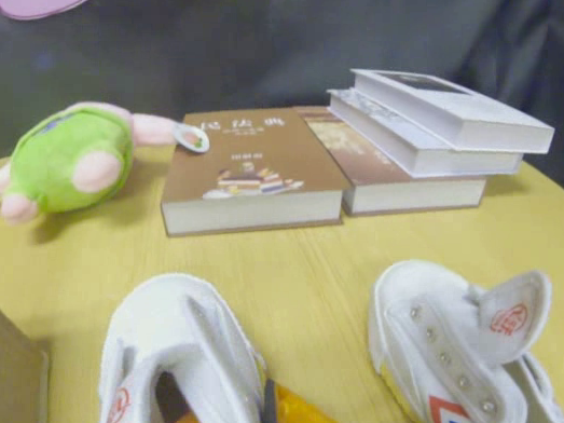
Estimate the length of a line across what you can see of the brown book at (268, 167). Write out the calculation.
Real size ≈ 17.4 cm
Edges: (167, 176), (335, 162)
Apparent size = √((335 − 167)² + (176 − 162)²) = 169 px
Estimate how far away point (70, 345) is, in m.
0.23
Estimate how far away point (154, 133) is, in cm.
36.8
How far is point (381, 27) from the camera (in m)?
0.57
